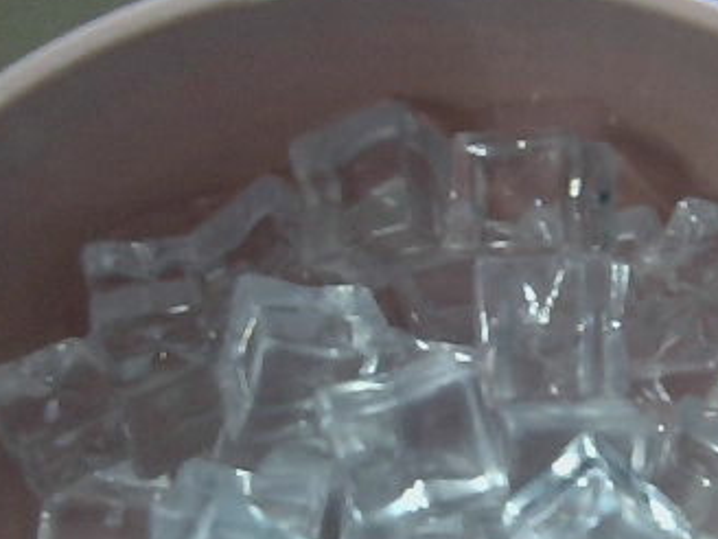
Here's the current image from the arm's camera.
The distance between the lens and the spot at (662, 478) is sixteen centimetres.
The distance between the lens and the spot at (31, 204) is fifteen centimetres.
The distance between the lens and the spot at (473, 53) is fourteen centimetres.
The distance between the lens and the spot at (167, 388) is eighteen centimetres.
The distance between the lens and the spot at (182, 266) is eighteen centimetres.
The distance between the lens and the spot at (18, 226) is sixteen centimetres.
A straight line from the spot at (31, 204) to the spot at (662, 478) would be eleven centimetres long.
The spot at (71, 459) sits eighteen centimetres from the camera.
